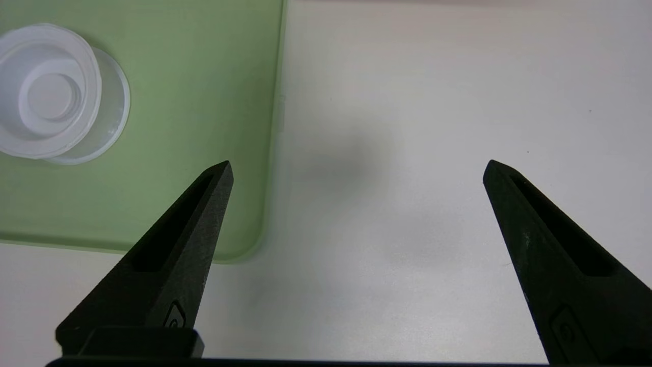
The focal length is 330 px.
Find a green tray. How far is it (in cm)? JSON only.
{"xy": [193, 49], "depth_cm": 28.5}
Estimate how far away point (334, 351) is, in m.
0.256
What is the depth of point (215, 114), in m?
0.279
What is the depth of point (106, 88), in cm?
26.6
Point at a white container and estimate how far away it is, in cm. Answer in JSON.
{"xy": [64, 87], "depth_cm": 26.5}
